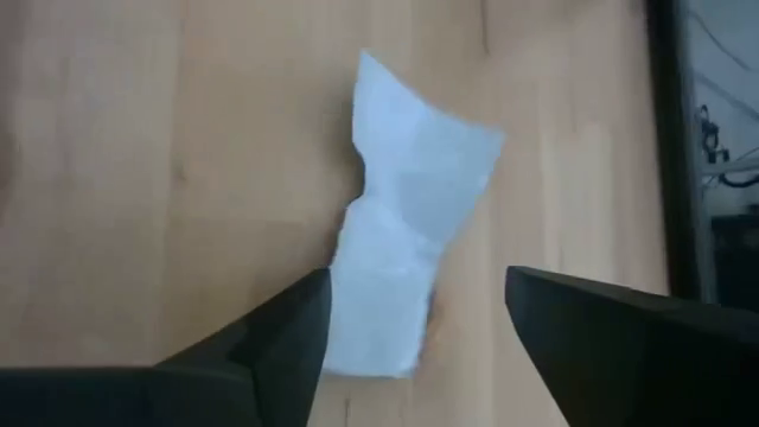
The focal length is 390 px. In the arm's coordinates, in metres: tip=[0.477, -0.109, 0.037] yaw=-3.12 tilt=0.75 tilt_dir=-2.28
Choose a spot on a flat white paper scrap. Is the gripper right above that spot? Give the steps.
Flat white paper scrap: pixel (403, 267)
Going straight down, the gripper lands at: (359, 281)
Gap right in the image ≈ 0.018 m
Gap up in the image ≈ 0.005 m
Image right, in the arm's axes = (cos(yaw), sin(yaw)) = (cos(-3.12), sin(-3.12)) = (-1.000, -0.022)
Image up, in the arm's axes = (-sin(yaw), cos(yaw)) = (0.022, -1.000)
Move = gap right · image right + gap up · image up = 0.018 · (-1.000, -0.022) + 0.005 · (0.022, -1.000) = (-0.018, -0.005) m
Target = tip + move = (0.477, -0.109) + (-0.018, -0.005) = (0.459, -0.114) m
Length of the move = √((-0.018)² + (-0.005)²) = 0.019 m
Lined up (within 0.02 m)? 0.019 < 0.02, so yes
